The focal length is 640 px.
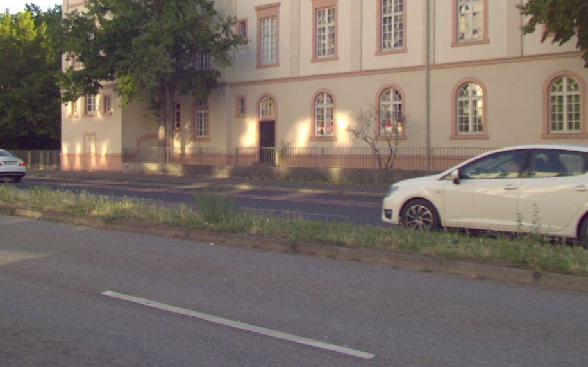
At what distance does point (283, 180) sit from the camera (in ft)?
89.7

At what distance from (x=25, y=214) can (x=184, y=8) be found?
20.8 meters

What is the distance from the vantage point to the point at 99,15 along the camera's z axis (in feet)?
97.6

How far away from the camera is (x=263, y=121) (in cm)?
3335

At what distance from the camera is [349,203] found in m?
18.3

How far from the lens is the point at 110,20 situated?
3434cm

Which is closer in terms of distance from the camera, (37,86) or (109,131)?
(109,131)

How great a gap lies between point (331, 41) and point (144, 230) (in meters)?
22.5

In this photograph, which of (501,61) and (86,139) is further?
(86,139)

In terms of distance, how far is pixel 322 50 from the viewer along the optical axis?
31386 mm

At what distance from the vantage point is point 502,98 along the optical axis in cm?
2624

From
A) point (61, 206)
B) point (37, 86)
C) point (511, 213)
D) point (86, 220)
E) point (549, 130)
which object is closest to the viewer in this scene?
point (511, 213)

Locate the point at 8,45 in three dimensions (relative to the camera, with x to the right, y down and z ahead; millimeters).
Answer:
(-19348, -9102, 41054)

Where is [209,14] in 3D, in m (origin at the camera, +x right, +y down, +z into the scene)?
(-4.03, -7.82, 29.72)

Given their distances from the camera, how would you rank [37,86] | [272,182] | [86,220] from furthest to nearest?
[37,86]
[272,182]
[86,220]

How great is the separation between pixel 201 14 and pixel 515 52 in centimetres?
1593

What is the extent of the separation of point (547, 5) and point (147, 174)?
20.9 meters

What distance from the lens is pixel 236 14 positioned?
113 ft

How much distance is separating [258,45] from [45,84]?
16.7 metres

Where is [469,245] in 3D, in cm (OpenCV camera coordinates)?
(208, 71, 808)

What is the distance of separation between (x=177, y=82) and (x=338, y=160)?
9010 mm

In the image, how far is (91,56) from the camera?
30.1 meters

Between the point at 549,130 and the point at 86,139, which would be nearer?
the point at 549,130
